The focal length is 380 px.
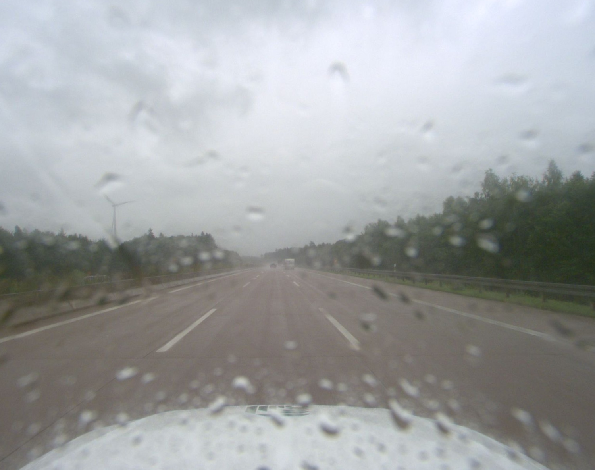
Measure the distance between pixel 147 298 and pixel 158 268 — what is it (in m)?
7.02

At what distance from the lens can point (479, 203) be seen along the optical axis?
2131 inches

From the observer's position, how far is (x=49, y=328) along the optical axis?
29.0 feet

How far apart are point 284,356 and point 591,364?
14.3ft

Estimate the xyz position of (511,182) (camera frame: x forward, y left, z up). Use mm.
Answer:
(42868, -22330, 5305)

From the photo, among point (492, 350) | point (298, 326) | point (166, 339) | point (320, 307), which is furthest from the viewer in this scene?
point (320, 307)

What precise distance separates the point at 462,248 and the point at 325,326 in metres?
48.8

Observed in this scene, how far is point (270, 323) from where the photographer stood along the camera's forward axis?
362 inches

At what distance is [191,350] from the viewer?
6456mm

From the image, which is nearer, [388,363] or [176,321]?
[388,363]

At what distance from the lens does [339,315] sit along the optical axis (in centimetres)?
1060

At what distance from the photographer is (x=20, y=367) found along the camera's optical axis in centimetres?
534

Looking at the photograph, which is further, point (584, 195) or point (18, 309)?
point (584, 195)

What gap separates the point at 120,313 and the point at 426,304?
1005 cm

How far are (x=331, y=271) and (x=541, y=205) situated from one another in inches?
1140

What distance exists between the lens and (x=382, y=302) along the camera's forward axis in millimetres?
14077

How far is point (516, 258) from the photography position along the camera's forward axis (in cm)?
4203

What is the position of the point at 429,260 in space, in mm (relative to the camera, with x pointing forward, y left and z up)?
(59472, -19519, -3972)

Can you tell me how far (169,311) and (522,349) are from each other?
31.4 feet

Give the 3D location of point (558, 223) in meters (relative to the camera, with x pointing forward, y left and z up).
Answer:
(35.08, -22.28, 0.86)

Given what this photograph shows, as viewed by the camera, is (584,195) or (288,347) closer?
(288,347)

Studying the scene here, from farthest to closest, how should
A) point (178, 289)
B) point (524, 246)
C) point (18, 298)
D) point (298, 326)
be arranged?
point (524, 246), point (178, 289), point (18, 298), point (298, 326)

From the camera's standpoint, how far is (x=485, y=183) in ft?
176
